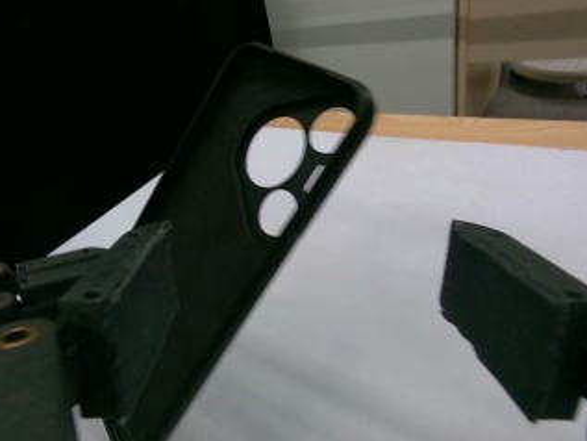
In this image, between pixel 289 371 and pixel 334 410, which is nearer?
pixel 334 410

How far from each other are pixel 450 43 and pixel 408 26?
0.150m

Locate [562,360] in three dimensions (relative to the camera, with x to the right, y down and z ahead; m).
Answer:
(0.047, 0.025, 0.073)

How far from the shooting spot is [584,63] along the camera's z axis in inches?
64.26

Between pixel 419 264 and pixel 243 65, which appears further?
pixel 419 264

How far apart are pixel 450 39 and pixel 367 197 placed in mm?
1188

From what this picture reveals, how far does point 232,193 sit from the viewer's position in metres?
0.162

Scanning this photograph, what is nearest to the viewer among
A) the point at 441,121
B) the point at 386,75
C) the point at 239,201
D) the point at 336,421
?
the point at 239,201

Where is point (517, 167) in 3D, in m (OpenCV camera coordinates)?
(0.193, -0.046, 0.356)

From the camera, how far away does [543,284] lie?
0.076 m

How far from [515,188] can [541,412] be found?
0.297 m

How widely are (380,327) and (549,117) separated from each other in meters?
1.671

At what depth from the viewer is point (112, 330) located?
65 mm

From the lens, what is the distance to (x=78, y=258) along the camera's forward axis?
178 mm

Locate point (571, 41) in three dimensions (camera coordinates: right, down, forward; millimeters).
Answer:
(795, -513, 1187)

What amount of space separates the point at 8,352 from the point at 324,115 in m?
0.549

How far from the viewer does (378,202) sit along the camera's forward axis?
1.177 ft

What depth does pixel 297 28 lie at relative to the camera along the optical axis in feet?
5.161

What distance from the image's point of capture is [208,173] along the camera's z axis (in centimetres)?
17.2

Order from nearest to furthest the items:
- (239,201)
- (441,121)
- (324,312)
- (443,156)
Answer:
1. (239,201)
2. (324,312)
3. (443,156)
4. (441,121)

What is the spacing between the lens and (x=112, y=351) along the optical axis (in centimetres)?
6.6

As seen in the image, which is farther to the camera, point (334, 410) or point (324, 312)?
point (324, 312)

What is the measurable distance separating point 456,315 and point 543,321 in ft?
0.104
